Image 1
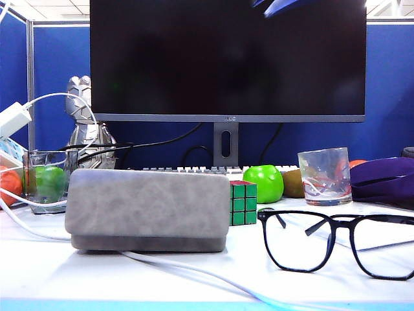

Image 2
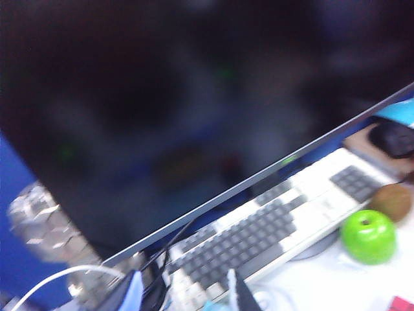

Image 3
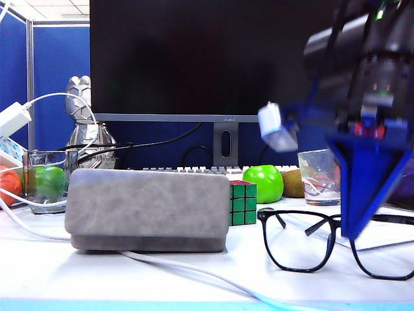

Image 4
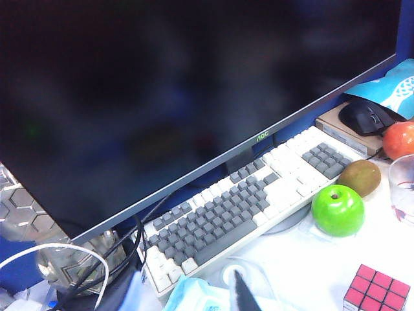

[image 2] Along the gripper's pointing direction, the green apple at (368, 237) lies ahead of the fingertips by 25.8 cm.
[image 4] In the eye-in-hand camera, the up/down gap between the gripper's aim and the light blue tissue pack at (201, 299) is 29.9 cm down.
